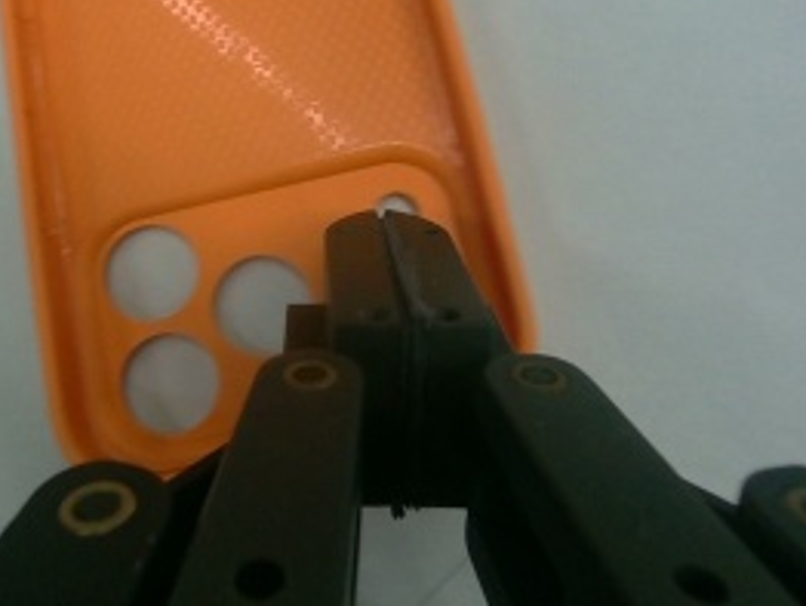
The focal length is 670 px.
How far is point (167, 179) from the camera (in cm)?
11.7
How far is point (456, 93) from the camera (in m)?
0.116
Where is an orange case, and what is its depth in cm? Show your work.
Location: (241, 75)
Endpoints: (23, 178), (481, 118)
Apparent size = sqrt((481 - 23)^2 + (178 - 118)^2) = 462 px
Actual size: about 8.2 cm
Depth = focal length * actual size / apparent size = 670 * 8.2 / 462 = 11.9 cm
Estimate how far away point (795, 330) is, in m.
0.108
